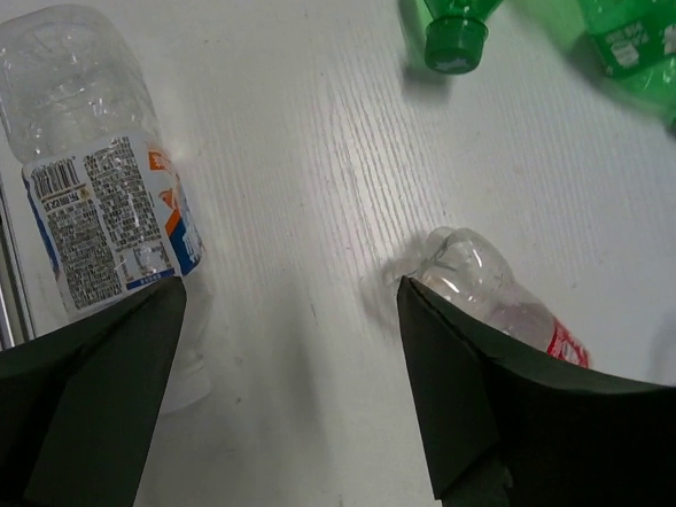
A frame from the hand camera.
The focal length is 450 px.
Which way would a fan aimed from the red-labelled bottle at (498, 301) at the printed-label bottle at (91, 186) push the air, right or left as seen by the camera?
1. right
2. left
2
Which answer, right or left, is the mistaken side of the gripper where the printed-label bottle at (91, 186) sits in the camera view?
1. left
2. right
2
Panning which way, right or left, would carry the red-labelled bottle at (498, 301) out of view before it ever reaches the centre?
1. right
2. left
2
